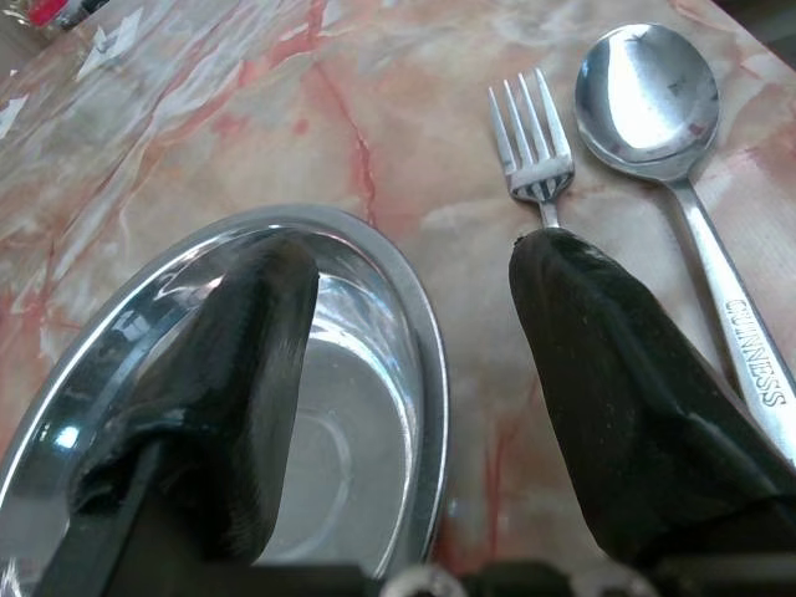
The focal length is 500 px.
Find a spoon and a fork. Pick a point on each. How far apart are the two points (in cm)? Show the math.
Spoon: pixel (644, 90), depth ≈ 15.7 cm
Fork: pixel (540, 179), depth ≈ 17.4 cm
Difference across the image ≈ 3.8 cm
Depth difference = 17.4 − 15.7 = 1.7 cm
Total distance = √(difference across the image² + depth difference²) = √(3.8² + 1.7²) = 4.2 cm
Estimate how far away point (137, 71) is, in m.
0.496
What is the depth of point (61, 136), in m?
0.497
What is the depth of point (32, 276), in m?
0.343
